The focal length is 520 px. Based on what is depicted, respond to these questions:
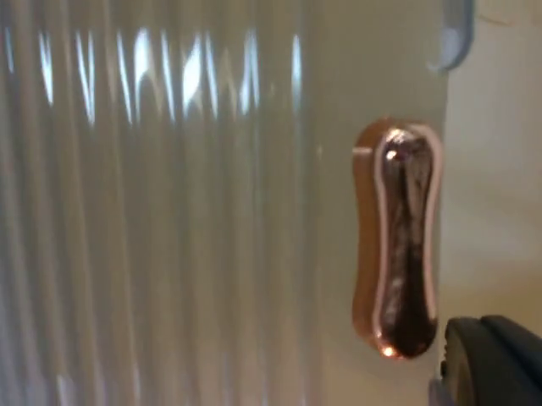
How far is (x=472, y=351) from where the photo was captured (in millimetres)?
100

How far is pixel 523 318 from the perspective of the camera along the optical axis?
30.0 cm

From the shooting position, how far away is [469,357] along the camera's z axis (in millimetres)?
99

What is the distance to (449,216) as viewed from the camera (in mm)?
322

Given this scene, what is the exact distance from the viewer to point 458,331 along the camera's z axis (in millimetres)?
111

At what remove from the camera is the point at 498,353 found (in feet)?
0.321

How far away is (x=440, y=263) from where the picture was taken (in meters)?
0.329

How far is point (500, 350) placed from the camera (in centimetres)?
9.9
